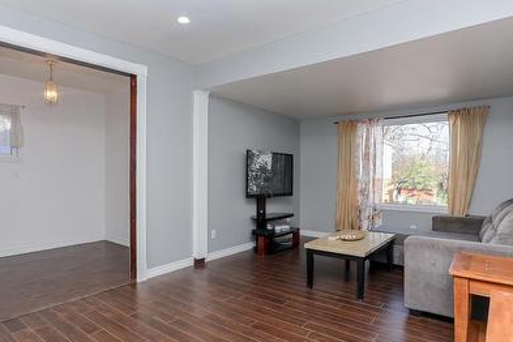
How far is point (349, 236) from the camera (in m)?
3.868
